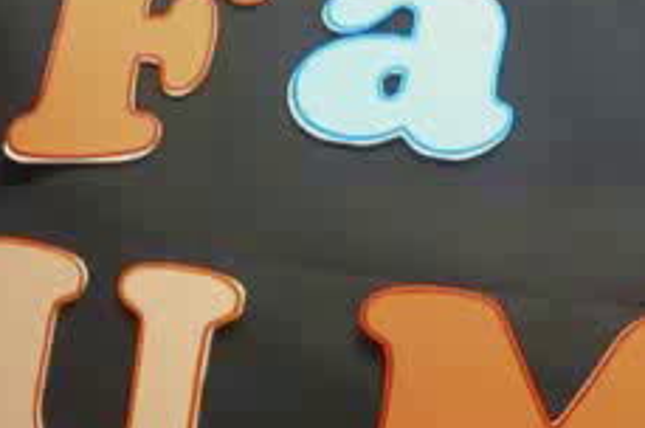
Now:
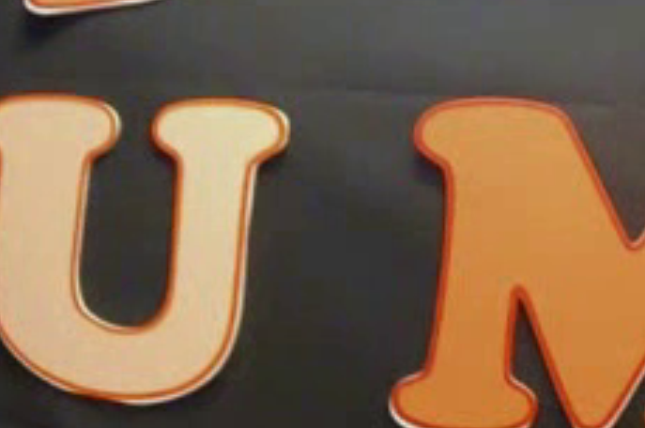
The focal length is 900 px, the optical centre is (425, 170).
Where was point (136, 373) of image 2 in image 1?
out of view
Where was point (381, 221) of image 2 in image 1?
[324, 389]
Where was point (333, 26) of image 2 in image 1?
[291, 202]
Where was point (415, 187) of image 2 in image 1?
[357, 362]
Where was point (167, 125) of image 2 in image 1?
[132, 283]
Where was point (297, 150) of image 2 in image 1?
[251, 319]
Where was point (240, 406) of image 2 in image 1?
out of view
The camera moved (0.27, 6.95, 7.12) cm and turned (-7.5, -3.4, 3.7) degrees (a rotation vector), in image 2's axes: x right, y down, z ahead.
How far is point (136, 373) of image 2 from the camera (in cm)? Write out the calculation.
Same point in image 1: out of view, so can't triangulate
Depth by eye ~ 75.2 cm
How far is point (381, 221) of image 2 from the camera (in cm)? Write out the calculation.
Same point in image 1: (324, 389)
Lens distortion: too large to triangulate
Depth by eye ~ 73.0 cm
